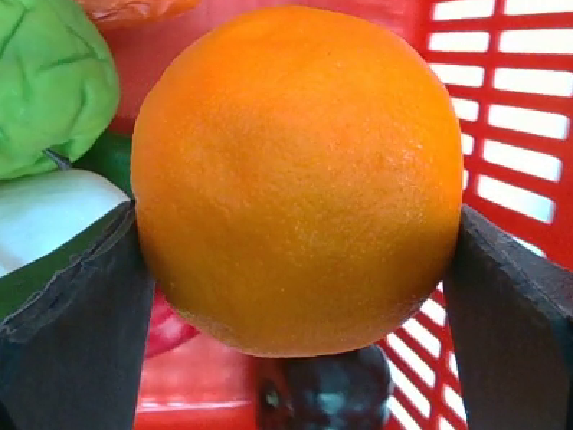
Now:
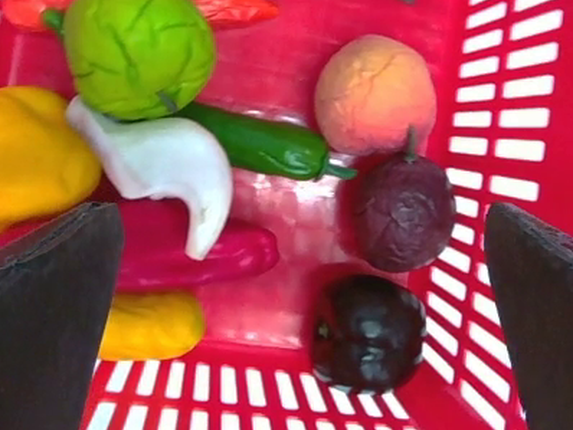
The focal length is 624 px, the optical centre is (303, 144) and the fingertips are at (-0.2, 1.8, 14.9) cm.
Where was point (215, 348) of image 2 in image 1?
[140, 422]
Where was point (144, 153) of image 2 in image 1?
[26, 231]
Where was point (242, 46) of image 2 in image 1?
[152, 47]
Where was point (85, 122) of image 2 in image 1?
out of view
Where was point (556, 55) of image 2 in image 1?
[572, 56]
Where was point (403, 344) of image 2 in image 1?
[369, 410]
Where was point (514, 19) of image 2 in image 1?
[506, 10]
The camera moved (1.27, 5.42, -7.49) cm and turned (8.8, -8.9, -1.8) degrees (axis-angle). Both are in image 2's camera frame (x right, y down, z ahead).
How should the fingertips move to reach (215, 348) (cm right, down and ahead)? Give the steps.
In image 1: (140, 422)
Lens distortion: small
With the camera's turn undone = (140, 422) rotated by (-8.8, 8.9, 1.8) degrees = (221, 531)
Parallax in y = 531 - 348 = 183 px
Pixels from centre = 531 - 144 = 387 px
Depth = (focal length * move down - pixels from centre * move ahead) / parallax = (624 * 5.42 - 387 * (-7.49)) / 183 = (3382.08 - (-2898.63)) / 183 = 6280.71 / 183 = 34.3 cm
Right of the camera = (x - centre x) * depth / focal length = (215 - 303) * 34.3 / 624 = -4.8 cm
Down from the camera = (y - centre y) * depth / focal length = (348 - 144) * 34.3 / 624 = 11.2 cm
Offset = (right, down, depth) - fingertips = (-4.8, 11.2, 34.3) - (-0.2, 1.8, 14.9) = (-4.6, 9.4, 19.4) cm
Would the fingertips close on that exact spot? no
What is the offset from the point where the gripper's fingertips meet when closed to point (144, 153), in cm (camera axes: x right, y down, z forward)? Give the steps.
In image 1: (26, 231)
Lens distortion: small
With the camera's turn undone = (26, 231) rotated by (-8.8, 8.9, 1.8) degrees = (125, 317)
Parallax in y = 317 - 153 = 164 px
Pixels from centre = 317 - 144 = 173 px
Depth = (focal length * move down - pixels from centre * move ahead) / parallax = (624 * 5.42 - 173 * (-7.49)) / 164 = (3382.08 - (-1295.77)) / 164 = 4677.85 / 164 = 28.5 cm
Right of the camera = (x - centre x) * depth / focal length = (144 - 303) * 28.5 / 624 = -7.3 cm
Down from the camera = (y - centre y) * depth / focal length = (153 - 144) * 28.5 / 624 = 0.4 cm
Offset = (right, down, depth) - fingertips = (-7.3, 0.4, 28.5) - (-0.2, 1.8, 14.9) = (-7.1, -1.4, 13.6) cm
Would the fingertips close on that exact spot? no
